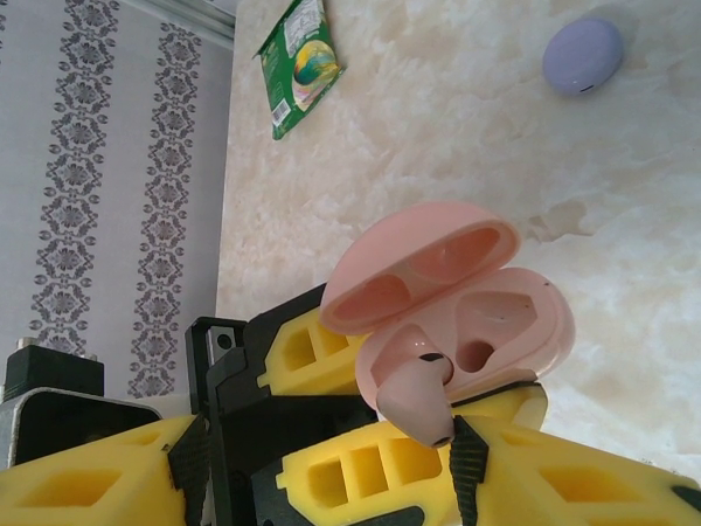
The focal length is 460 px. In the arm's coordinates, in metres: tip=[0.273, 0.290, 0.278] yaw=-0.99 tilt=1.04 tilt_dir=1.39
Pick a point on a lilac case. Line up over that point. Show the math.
Lilac case: at (583, 57)
Where the gripper would land: (397, 427)
Error right in the picture ≈ -0.028 m (measured in the arm's xy plane; from this camera angle, the point appears right of the landing spot)
Error up in the picture ≈ 0.207 m
Picture right, in the arm's axes = (cos(yaw), sin(yaw)) = (cos(-0.99), sin(-0.99)) = (0.549, -0.836)
Picture up, in the arm's axes = (-sin(yaw), cos(yaw)) = (0.836, 0.549)
Move = error right * picture right + error up * picture up = -0.028 * (0.549, -0.836) + 0.207 * (0.836, 0.549) = (0.158, 0.137) m
Goal = tip + move = (0.273, 0.290) + (0.158, 0.137) = (0.431, 0.427) m
Distance to move = sqrt(0.158^2 + 0.137^2) = 0.209 m
Lined up to begin with (within 0.02 m)? 0.209 >= 0.02, so no
